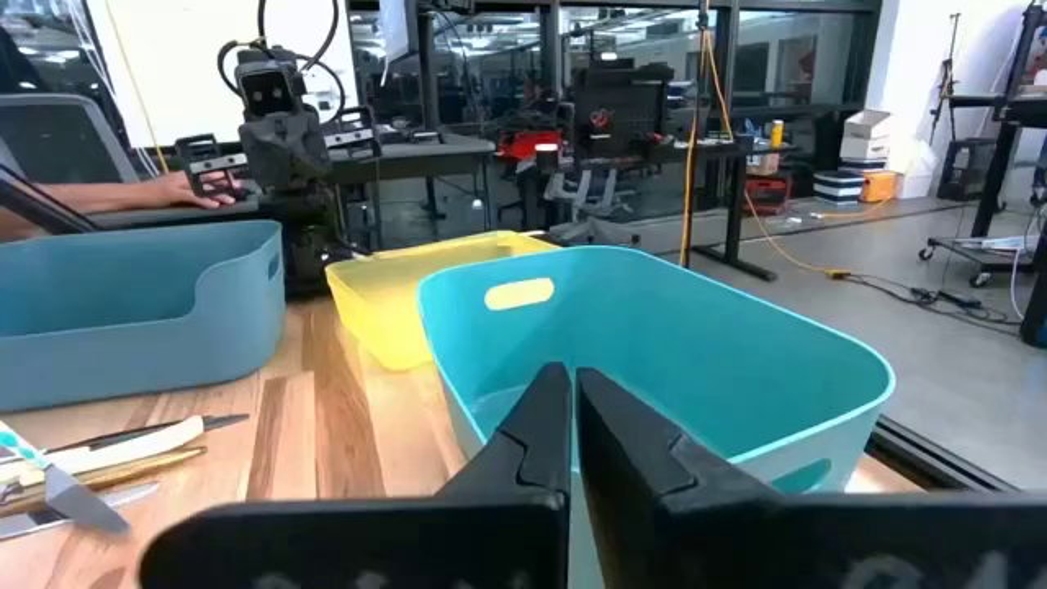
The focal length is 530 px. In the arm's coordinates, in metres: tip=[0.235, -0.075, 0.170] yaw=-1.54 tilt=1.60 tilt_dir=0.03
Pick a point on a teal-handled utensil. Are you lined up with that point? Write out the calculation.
Teal-handled utensil: pixel (71, 499)
Spot straight below the gripper: below the picture
Gap right in the picture ~ -0.312 m
Gap up in the picture ~ 0.175 m
Picture right, in the arm's axes = (cos(yaw), sin(yaw)) = (cos(-1.54), sin(-1.54)) = (0.031, -1.000)
Picture up, in the arm's axes = (-sin(yaw), cos(yaw)) = (1.000, 0.031)
Move = gap right * picture right + gap up * picture up = -0.312 * (0.031, -1.000) + 0.175 * (1.000, 0.031) = (0.165, 0.317) m
New position = tip + move = (0.235, -0.075) + (0.165, 0.317) = (0.400, 0.242) m
Length of the move = sqrt(0.165**2 + 0.317**2) = 0.357 m
Lined up (within 0.02 m)? 0.357 >= 0.02, so no
